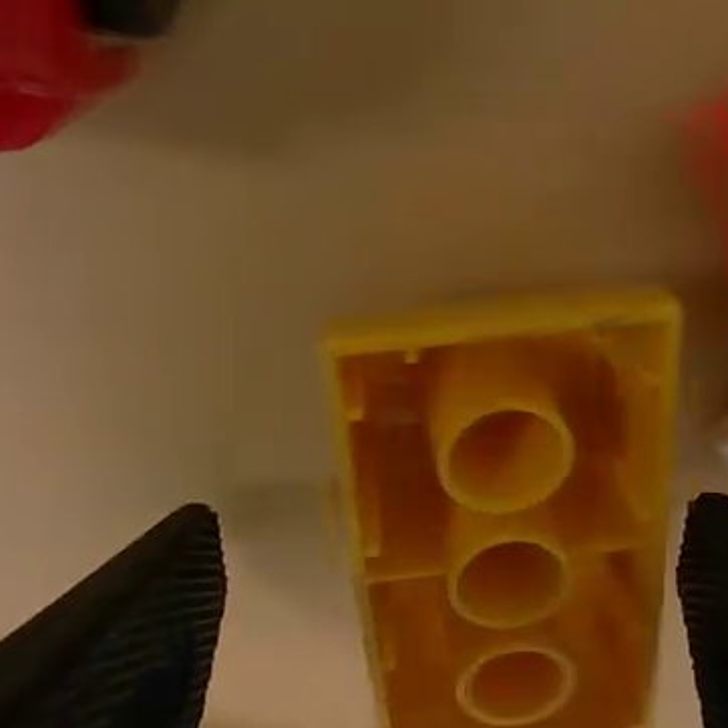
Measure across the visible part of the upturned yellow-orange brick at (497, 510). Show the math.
Actual size ≈ 3.4 cm
Endpoints: (340, 510), (666, 510)
Size in the image = 666 − 340 = 326 px
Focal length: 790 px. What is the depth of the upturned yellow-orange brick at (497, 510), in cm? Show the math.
Depth = focal length × actual size / size in the image = 790 × 3.4 / 326 = 8.2 cm
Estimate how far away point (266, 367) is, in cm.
9.4
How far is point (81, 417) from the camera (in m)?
0.09
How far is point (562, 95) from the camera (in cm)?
8.5
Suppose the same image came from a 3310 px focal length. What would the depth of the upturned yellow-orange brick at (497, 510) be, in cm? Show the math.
Depth = focal length × actual size / size in the image = 3310 × 3.4 / 326 = 34.5 cm
